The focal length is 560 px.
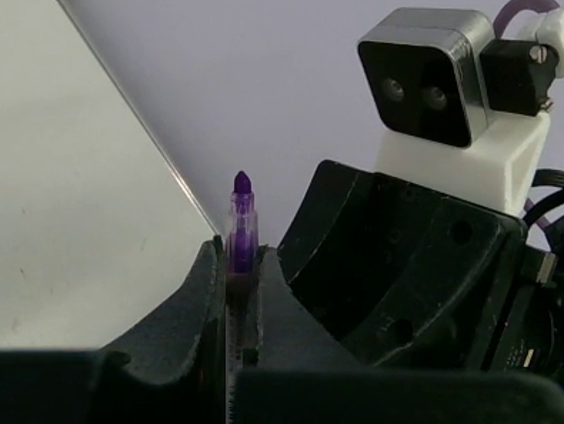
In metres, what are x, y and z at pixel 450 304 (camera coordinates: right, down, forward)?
(0.046, 0.025, 0.154)

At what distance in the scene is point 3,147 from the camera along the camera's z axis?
1.668 feet

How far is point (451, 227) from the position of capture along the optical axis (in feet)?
0.543

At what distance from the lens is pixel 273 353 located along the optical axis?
79 millimetres

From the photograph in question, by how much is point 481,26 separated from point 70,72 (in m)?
0.560

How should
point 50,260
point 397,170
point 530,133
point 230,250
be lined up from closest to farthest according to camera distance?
point 230,250 < point 530,133 < point 397,170 < point 50,260

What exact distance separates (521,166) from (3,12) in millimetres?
594

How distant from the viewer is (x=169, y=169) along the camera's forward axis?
2.287 ft

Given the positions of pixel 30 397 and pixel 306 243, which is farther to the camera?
pixel 306 243

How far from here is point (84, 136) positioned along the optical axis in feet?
1.976

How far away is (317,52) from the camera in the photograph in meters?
0.653

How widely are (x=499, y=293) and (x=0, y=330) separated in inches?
15.43

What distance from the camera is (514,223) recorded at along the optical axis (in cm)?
16.2

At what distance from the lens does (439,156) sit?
7.74 inches

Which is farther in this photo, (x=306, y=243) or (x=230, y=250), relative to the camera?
(x=306, y=243)

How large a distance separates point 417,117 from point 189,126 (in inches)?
22.69

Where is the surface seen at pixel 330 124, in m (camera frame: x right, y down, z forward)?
(0.059, -0.106, 0.677)

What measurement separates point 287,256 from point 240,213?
0.052 metres

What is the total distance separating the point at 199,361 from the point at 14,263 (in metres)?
0.445

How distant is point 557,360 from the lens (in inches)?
8.87

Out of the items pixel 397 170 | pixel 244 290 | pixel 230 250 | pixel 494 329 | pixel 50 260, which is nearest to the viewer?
pixel 244 290

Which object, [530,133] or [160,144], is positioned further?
[160,144]

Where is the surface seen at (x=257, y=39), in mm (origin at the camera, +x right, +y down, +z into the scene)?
(-29, -210, 671)
